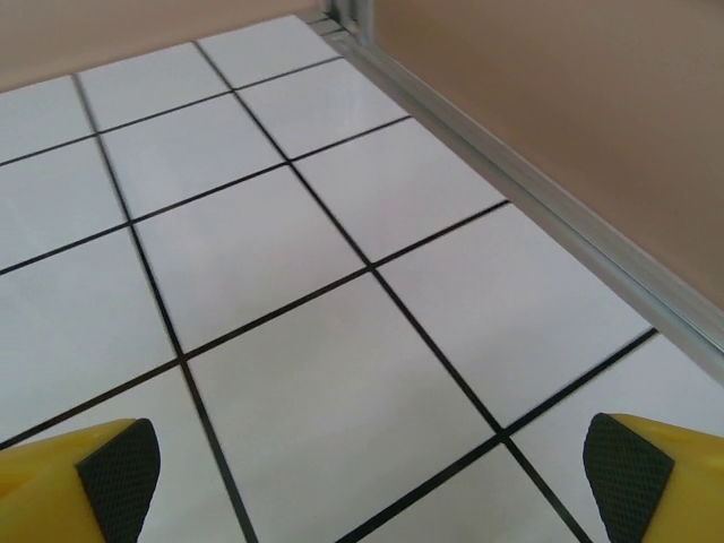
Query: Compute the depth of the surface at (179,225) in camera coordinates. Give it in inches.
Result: 9.9
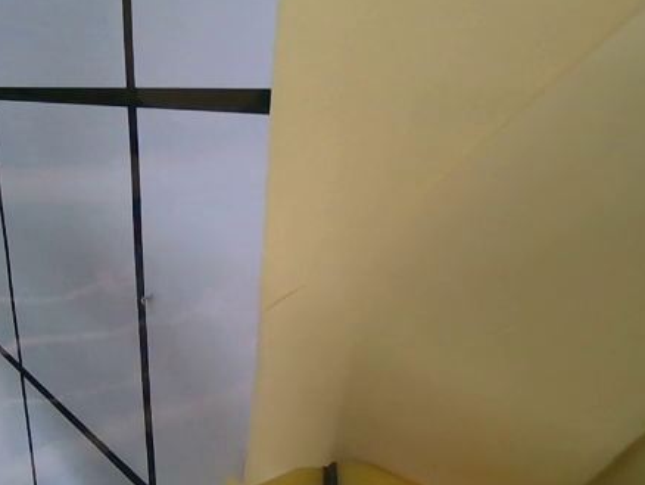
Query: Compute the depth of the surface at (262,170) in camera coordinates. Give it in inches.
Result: 3.8
